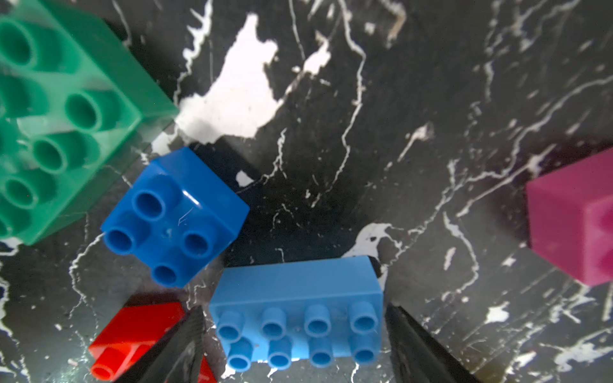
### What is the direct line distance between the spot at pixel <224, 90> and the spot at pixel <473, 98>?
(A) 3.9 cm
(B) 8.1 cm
(B) 8.1 cm

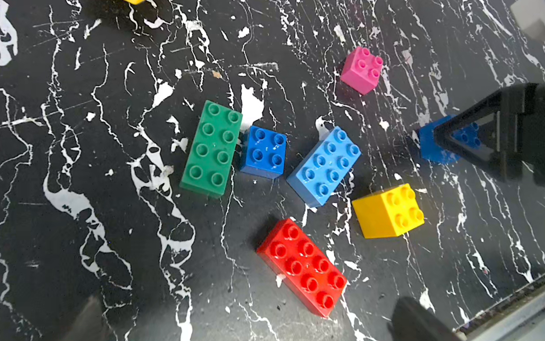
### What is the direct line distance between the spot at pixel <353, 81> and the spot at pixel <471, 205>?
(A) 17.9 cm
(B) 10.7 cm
(A) 17.9 cm

